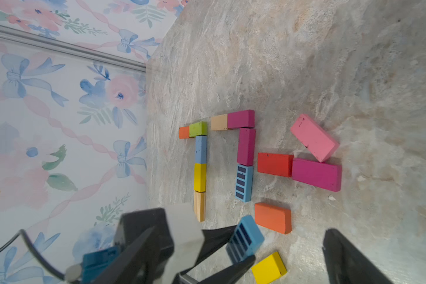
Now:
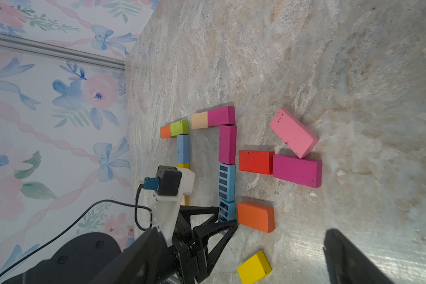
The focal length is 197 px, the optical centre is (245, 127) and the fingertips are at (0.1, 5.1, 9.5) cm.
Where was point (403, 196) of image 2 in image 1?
out of view
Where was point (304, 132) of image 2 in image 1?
[325, 137]
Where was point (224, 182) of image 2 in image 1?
[241, 183]
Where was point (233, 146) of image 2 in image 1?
[252, 148]
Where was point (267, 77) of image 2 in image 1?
[289, 83]
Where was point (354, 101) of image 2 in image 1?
[377, 109]
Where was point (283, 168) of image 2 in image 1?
[302, 172]
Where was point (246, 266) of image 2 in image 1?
[260, 267]
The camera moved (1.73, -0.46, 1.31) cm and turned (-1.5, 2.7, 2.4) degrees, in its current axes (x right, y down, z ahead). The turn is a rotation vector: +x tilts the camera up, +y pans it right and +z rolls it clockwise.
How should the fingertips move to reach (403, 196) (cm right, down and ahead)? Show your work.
Same point in image 1: out of view, so can't triangulate
Depth by eye ≈ 18.3 cm
Right of the camera ≈ 14.8 cm
Down from the camera ≈ 5.9 cm
Offset = (right, down, depth) − fingertips = (14.8, 5.9, 18.3) − (0.1, 5.1, 9.5) = (14.7, 0.8, 8.8) cm
Would closing now pinch that exact spot? no
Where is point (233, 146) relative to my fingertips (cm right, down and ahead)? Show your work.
Same point in image 1: (252, 148)
Lens distortion: small
Corrected for the turn = (252, 148) rotated by (1.5, -2.7, -2.4) degrees = (243, 143)
Disparity in x = 243 − 233 = 10 px
Pixels from centre = 243 − 245 = -2 px
Depth = (focal length × move right − pixels from centre × move ahead) ÷ disparity = (197 × 1.73 − (-2) × 1.31) ÷ 10 = (340.81 − (-2.62)) ÷ 10 = 343.43 ÷ 10 = 34.3 cm
Right of the camera ≈ -2.1 cm
Down from the camera ≈ 3.0 cm
Offset = (right, down, depth) − fingertips = (-2.1, 3.0, 34.3) − (0.1, 5.1, 9.5) = (-2.2, -2.1, 24.8) cm
Would closing now pinch that exact spot? no
